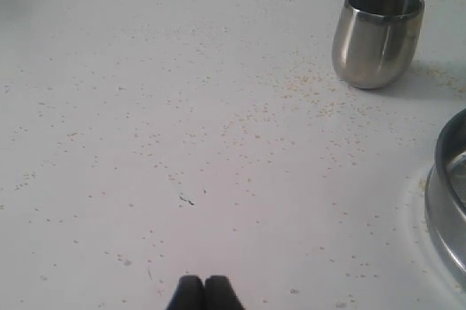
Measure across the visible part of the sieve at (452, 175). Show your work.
Actual span ≈ 10.9 cm
Edges: (452, 118), (452, 271)
Span in pixels = 271 - 118 = 153 px
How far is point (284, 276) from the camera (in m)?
0.281
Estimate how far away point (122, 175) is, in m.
0.358
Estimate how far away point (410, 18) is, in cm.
37.2
